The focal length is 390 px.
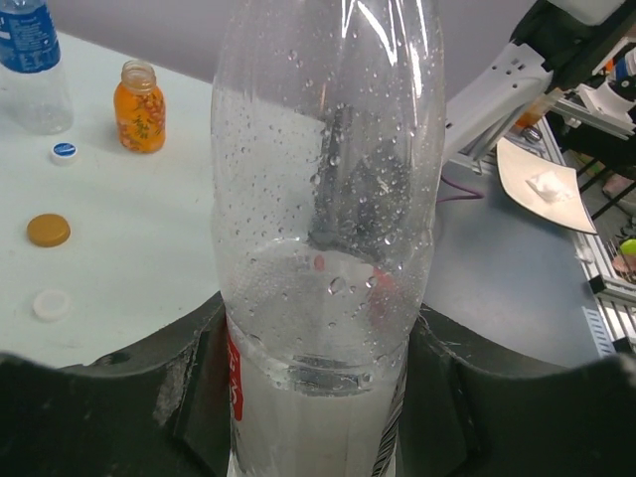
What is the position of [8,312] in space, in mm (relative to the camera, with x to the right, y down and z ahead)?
(-312, 71, 383)

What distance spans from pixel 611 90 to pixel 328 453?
1483mm

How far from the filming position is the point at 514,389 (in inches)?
1.96

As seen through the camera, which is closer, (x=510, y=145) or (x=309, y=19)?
(x=309, y=19)

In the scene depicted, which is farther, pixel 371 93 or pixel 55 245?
pixel 55 245

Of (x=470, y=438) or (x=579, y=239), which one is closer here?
(x=470, y=438)

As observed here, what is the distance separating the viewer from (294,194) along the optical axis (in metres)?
0.08

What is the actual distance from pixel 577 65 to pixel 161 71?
0.63 m

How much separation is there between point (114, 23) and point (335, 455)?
0.85 metres

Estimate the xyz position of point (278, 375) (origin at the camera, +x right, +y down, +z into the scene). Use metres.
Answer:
(-0.009, 0.030, 0.086)

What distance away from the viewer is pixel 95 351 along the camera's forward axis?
388 mm

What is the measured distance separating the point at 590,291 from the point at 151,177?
0.78 metres

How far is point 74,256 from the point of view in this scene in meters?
0.44

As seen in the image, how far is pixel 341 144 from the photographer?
0.08m

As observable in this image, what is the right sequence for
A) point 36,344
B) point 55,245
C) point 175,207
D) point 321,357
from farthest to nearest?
1. point 175,207
2. point 55,245
3. point 36,344
4. point 321,357

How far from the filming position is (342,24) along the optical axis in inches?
2.85

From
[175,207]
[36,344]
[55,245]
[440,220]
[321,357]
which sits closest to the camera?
[321,357]

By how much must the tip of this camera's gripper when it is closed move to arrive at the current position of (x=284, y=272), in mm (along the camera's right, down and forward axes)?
(-6, -11, -65)

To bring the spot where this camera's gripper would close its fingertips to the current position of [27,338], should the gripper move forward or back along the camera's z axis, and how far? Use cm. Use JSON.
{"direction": "forward", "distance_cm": 22.6}

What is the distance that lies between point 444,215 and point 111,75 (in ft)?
2.00

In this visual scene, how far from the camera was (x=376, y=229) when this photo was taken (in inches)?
3.27

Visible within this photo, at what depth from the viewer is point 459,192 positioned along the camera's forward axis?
74.8 cm

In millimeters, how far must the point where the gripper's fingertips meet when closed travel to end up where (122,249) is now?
390

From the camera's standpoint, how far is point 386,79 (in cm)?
7.5

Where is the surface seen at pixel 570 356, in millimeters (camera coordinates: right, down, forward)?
(390, 179, 601)

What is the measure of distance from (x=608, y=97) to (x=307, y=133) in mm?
1471

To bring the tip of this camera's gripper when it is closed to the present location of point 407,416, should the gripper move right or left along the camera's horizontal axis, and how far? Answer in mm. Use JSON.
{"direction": "right", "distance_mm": 26}
